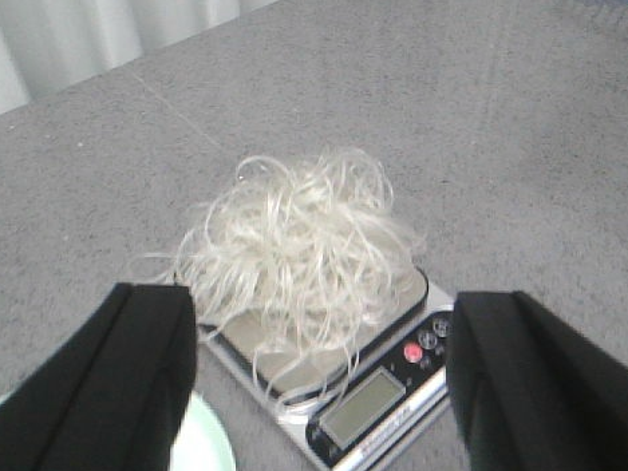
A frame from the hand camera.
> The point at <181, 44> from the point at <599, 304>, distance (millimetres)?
Roughly 516 mm in a straight line.
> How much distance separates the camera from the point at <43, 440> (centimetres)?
7.8 cm, roughly.
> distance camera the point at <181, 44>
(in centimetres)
About 73.9 cm.
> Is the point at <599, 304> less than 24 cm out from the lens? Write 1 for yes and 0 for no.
0
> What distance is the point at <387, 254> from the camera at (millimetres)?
Its depth is about 423 mm.
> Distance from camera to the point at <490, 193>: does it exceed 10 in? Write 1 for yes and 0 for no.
1
